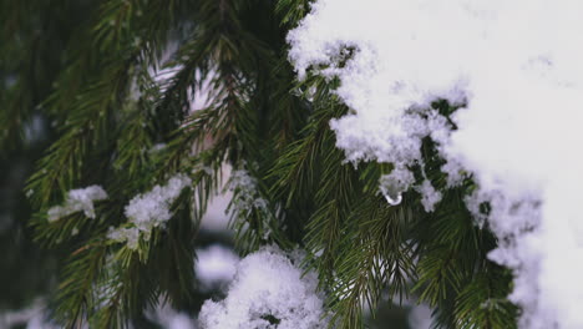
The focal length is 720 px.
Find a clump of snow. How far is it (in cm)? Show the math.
Position in the image: (150, 211)
Edges: (115, 241), (187, 176)
Apparent size = √((187 − 115)² + (241 − 176)²) = 97 px
Physical size ≈ 4.8 cm
Distance from the camera = focal length × physical size / apparent size = 720 × 4.8 / 97 = 35.6 cm
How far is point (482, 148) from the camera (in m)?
0.28
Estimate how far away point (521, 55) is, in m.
0.30
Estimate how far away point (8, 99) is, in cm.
45.2
